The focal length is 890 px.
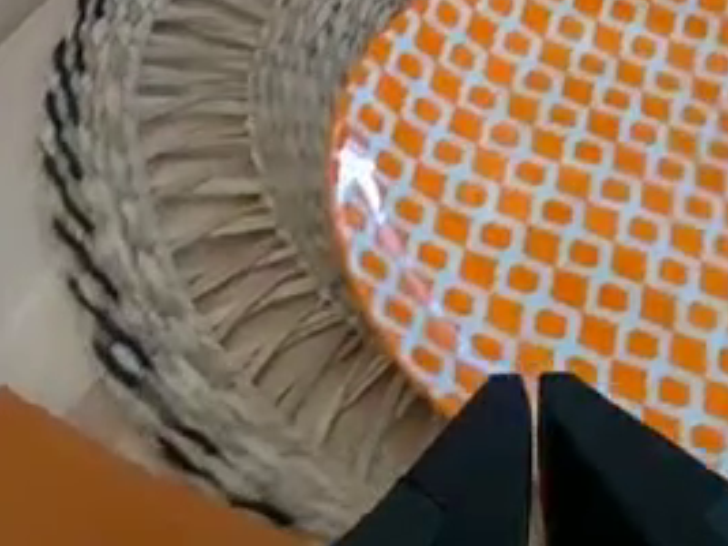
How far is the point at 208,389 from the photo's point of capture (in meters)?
0.248

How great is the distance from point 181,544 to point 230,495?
1.9 centimetres

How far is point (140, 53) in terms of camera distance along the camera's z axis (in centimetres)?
31.0

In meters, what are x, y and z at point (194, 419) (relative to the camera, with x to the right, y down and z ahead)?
(-0.045, 0.039, 0.243)

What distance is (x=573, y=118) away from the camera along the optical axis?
298mm

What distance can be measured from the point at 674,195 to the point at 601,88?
0.048 meters

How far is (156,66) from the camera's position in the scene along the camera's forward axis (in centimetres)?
30.7

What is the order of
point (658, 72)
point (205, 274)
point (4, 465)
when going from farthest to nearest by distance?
point (658, 72) > point (205, 274) > point (4, 465)

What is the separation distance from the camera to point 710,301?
26.6 cm

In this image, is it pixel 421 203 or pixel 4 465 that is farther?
pixel 421 203

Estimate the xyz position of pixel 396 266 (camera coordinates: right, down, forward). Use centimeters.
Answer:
(1.0, -0.2, 25.3)

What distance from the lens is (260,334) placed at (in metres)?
0.259

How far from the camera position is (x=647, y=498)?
7.0cm

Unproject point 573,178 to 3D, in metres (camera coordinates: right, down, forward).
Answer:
(0.069, -0.031, 0.285)

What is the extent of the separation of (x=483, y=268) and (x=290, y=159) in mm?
75

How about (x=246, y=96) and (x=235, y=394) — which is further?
(x=246, y=96)

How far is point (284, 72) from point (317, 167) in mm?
43

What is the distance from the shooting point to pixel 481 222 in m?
0.272

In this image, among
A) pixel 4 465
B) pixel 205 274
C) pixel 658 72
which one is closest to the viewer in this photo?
pixel 4 465

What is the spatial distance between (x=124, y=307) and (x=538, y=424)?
18.9 cm

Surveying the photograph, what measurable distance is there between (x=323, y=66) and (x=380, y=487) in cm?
15.3

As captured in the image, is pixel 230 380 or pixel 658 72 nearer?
pixel 230 380

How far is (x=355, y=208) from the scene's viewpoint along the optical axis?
0.843ft
